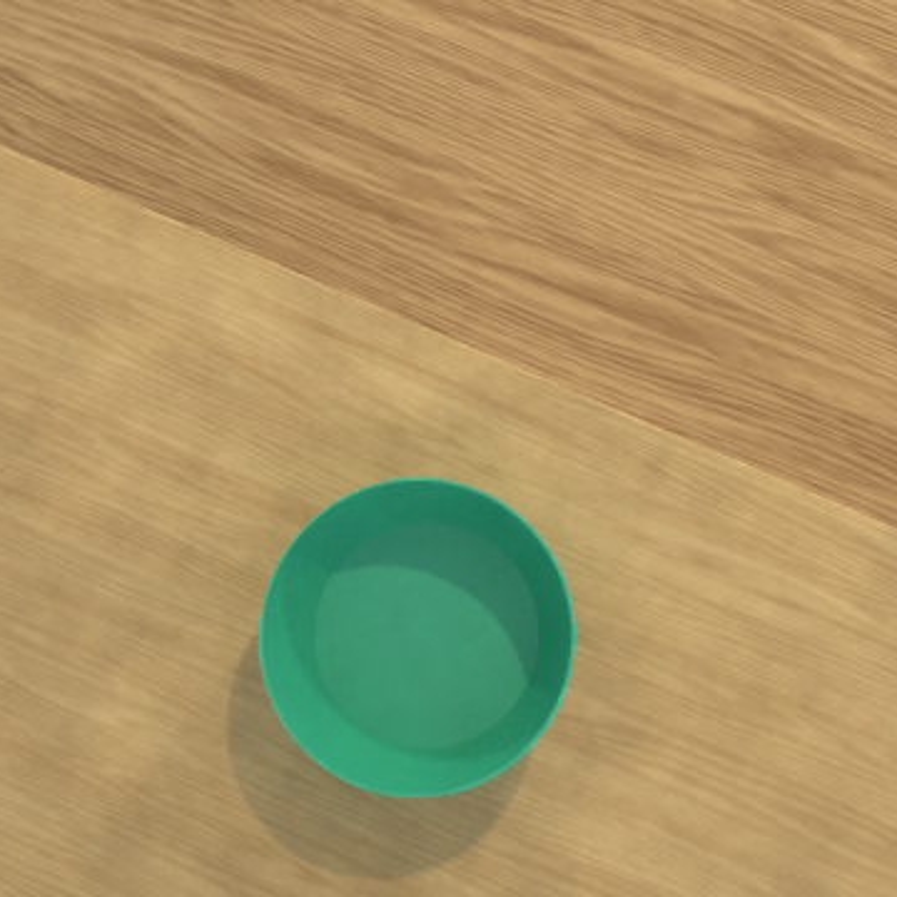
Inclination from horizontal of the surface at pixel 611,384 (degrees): 0
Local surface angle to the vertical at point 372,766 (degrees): 14
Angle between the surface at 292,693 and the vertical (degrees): 12
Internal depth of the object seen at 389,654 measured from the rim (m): 0.066
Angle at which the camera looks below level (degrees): 81
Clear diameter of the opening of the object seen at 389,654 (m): 0.165
